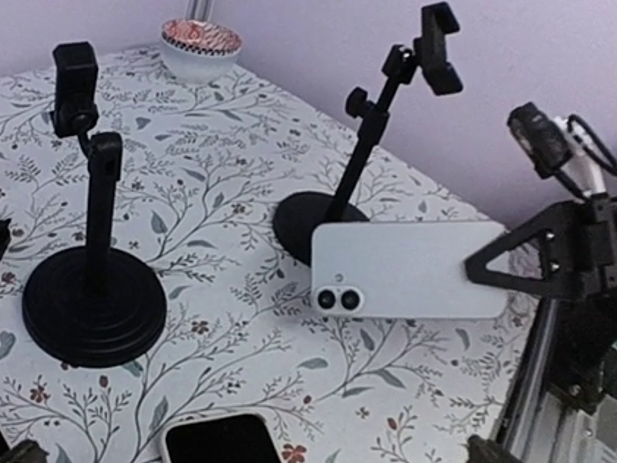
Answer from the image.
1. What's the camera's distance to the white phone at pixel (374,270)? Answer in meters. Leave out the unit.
0.357
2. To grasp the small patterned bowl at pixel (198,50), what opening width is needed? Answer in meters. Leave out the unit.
0.102
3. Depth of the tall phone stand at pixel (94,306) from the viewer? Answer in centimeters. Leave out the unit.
34.8
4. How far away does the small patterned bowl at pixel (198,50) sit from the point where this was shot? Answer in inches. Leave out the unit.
25.3
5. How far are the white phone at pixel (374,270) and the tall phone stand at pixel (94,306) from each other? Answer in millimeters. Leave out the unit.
206
